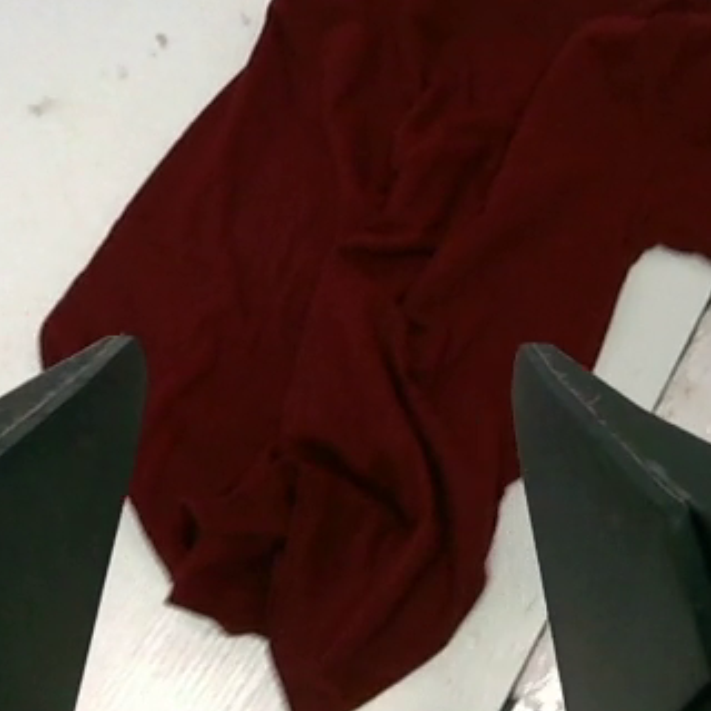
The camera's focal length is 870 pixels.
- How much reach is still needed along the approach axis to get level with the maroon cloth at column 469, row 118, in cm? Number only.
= 33.6
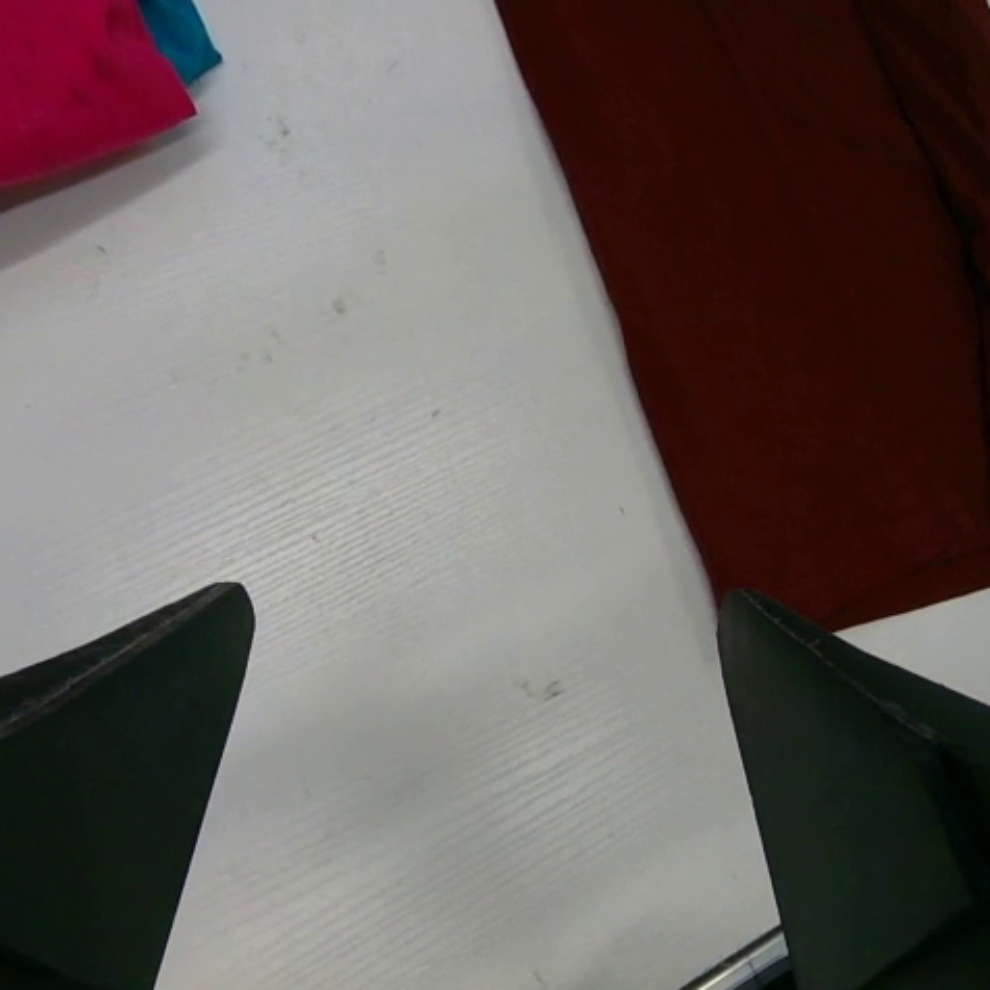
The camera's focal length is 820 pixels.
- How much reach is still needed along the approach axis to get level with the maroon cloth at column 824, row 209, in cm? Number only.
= 28.7
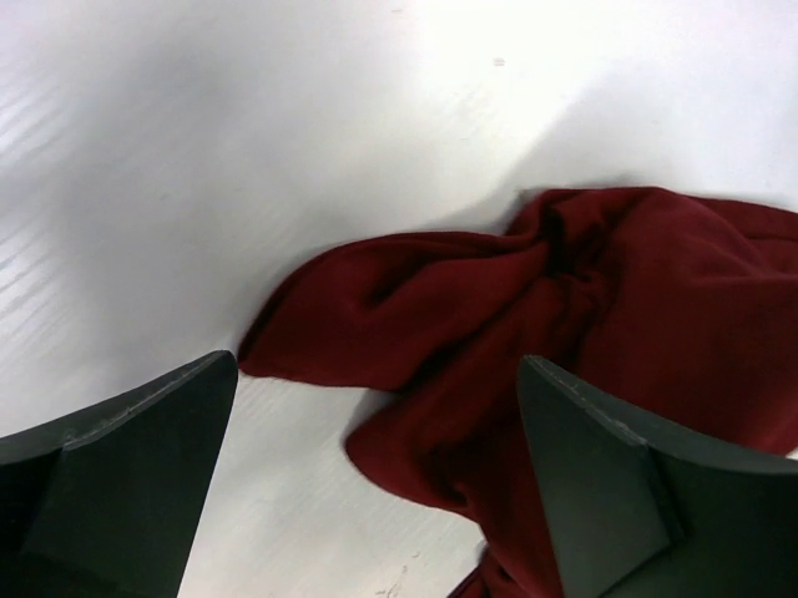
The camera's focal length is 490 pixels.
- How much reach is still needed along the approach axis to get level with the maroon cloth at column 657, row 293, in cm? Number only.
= 2.0
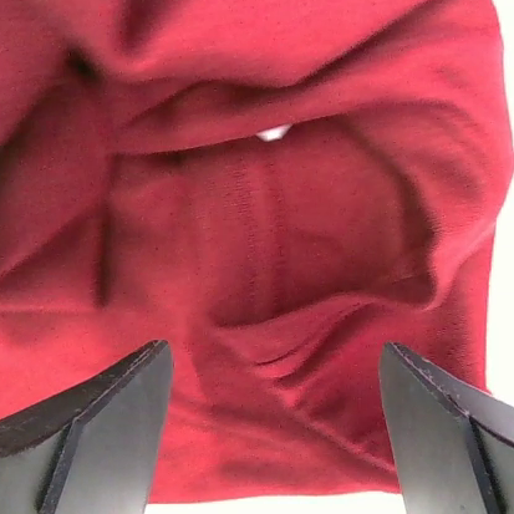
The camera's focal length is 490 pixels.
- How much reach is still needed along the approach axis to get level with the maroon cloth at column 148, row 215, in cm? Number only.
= 3.9
